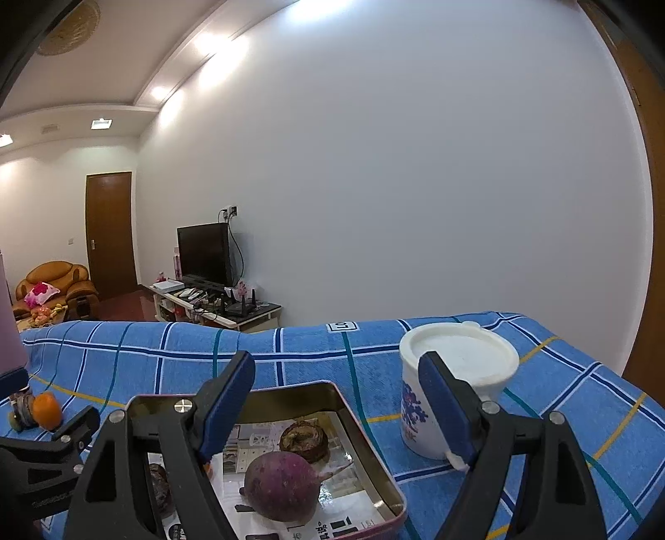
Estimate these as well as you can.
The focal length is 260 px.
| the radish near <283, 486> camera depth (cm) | 11 |
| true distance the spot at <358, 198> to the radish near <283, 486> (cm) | 121 |
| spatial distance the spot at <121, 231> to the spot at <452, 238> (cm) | 465 |
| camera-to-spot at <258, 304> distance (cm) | 163 |
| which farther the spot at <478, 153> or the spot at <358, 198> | spot at <358, 198> |
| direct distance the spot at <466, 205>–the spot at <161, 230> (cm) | 315 |
